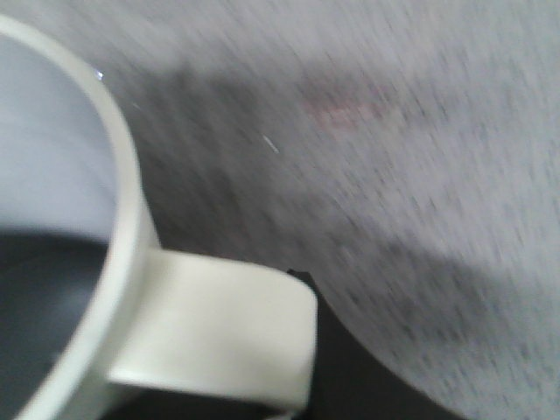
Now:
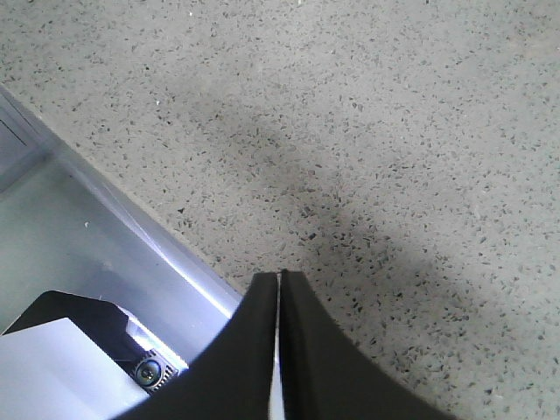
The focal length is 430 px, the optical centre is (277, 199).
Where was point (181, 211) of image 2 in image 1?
out of view
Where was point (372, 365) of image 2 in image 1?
on the gripper
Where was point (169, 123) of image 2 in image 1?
out of view
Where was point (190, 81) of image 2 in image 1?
out of view
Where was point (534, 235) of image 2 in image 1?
out of view
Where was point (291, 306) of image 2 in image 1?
on the gripper
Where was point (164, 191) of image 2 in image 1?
out of view
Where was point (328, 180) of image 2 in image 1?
out of view
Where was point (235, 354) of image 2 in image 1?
on the gripper
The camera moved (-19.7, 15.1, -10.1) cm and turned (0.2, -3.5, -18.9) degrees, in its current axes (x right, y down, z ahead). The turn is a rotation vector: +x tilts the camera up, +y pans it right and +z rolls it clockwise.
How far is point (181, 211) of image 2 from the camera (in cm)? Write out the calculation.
In image 1: out of view, so can't triangulate
Depth ≈ 21.5 cm
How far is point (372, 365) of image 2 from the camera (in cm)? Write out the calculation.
In image 1: it moves with the camera, so can't triangulate
Depth ≈ 7.2 cm
